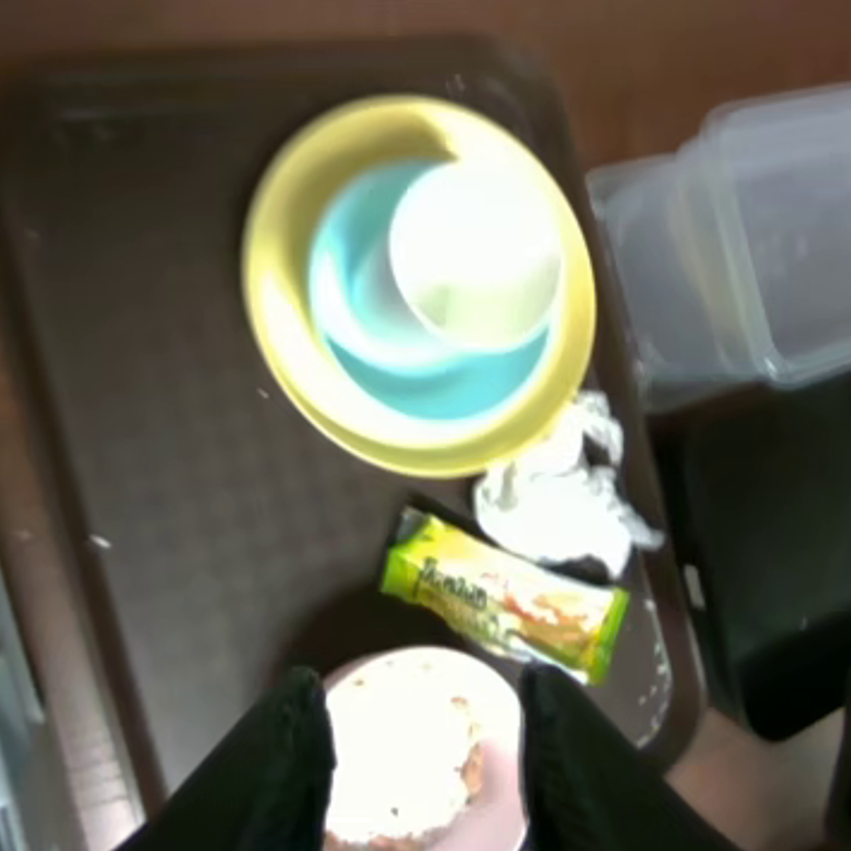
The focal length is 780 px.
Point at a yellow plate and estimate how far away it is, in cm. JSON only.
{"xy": [377, 130], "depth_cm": 37.5}
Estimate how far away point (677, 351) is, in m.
0.422
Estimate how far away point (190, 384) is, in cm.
34.8
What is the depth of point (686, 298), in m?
0.396
